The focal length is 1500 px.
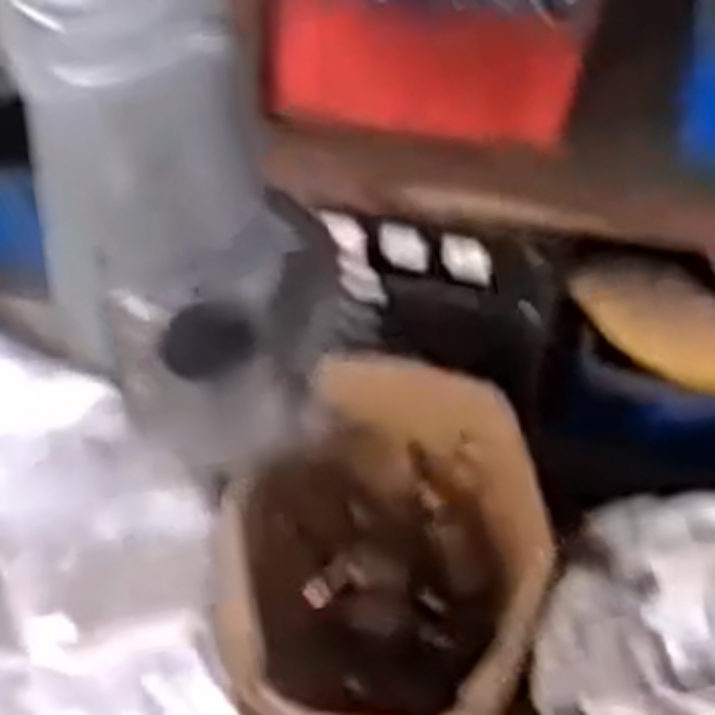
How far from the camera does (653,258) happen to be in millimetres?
1614

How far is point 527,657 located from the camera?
152.2cm

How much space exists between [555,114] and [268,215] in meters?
0.55

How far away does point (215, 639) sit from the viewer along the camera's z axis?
1.46 m

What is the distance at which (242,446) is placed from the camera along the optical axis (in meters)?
0.92

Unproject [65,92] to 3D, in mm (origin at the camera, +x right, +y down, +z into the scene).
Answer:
(-166, -151, 844)

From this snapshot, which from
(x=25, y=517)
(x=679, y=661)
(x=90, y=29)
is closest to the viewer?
(x=90, y=29)

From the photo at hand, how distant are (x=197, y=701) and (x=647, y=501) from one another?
47.9cm

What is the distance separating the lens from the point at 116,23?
0.79m

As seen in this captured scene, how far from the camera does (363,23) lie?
1.44m

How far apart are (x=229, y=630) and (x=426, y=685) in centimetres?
19.5

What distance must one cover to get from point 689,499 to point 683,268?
272mm

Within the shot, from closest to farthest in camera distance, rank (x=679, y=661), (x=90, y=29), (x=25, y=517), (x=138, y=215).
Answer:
(x=90, y=29)
(x=138, y=215)
(x=679, y=661)
(x=25, y=517)

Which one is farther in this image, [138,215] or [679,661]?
[679,661]

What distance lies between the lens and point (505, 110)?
4.847ft

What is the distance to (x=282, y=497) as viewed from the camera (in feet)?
4.91

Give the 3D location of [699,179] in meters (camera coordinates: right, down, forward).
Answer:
(0.345, -0.181, 1.566)

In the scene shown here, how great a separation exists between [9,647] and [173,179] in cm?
73.1

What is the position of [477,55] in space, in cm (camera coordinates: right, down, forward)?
(11.3, -28.9, 145.6)

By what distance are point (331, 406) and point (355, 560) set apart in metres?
0.18

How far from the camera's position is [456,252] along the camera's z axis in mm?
1545

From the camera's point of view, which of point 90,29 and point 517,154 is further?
point 517,154
